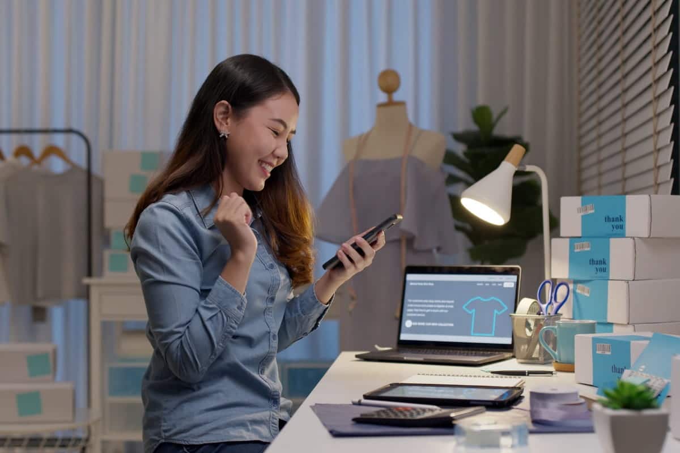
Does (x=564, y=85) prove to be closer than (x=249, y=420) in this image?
No

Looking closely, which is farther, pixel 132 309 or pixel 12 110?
pixel 12 110

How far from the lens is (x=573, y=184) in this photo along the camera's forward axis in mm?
3613

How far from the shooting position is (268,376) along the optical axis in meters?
1.51

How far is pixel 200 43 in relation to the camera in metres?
3.98

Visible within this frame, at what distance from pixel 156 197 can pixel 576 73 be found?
2.71 m

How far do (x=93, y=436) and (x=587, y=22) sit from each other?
2.72m

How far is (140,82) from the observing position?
13.0 feet

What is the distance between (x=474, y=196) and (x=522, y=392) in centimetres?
62

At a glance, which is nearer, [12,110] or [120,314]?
[120,314]

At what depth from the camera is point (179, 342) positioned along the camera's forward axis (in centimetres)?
130

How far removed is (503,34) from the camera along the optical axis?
377 centimetres

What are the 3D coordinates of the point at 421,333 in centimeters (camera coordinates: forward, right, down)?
(200, 21, 27)

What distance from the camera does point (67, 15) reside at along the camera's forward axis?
159 inches

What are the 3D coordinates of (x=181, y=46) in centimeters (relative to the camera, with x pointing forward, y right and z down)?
(397, -79, -90)

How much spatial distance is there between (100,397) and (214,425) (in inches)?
89.1

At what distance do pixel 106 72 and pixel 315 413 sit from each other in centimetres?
319

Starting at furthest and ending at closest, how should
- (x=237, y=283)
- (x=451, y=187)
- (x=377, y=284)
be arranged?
(x=451, y=187)
(x=377, y=284)
(x=237, y=283)

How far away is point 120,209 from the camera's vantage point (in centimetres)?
354

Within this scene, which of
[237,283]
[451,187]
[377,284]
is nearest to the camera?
[237,283]

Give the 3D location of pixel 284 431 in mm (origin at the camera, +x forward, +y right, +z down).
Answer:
(1077, -76, 279)

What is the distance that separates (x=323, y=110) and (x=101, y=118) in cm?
112

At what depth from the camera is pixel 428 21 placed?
3.90m
